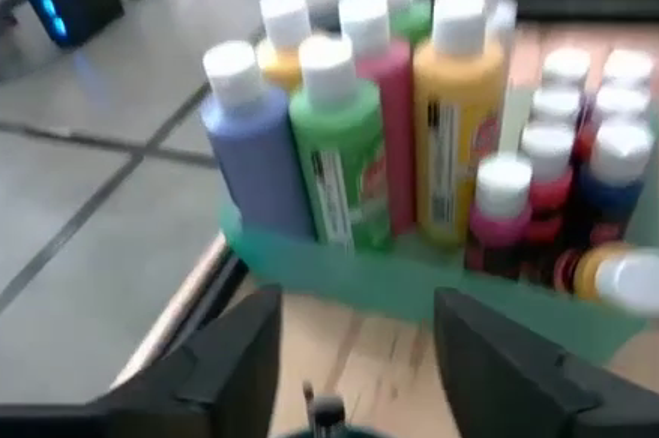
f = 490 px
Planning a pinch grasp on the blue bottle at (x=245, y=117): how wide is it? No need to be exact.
about 4 centimeters
